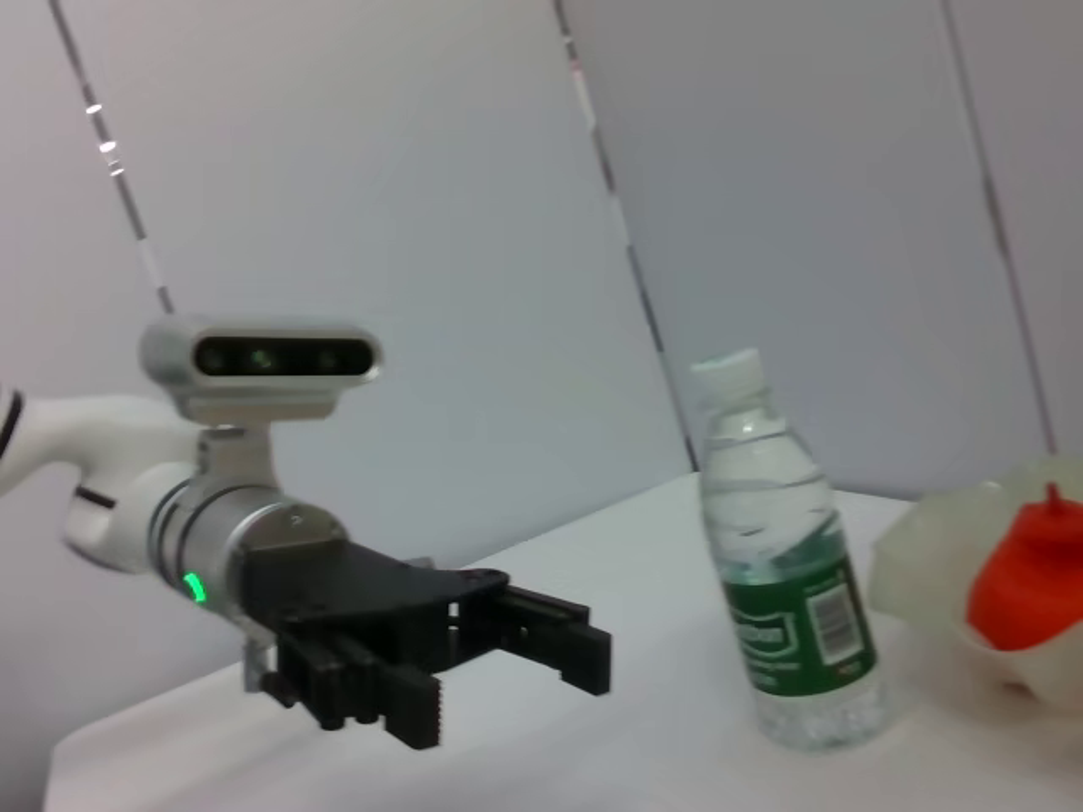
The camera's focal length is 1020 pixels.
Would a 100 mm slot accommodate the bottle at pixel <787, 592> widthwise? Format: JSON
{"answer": true}
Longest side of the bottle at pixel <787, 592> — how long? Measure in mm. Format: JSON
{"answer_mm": 178}
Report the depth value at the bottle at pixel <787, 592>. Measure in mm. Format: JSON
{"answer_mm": 439}
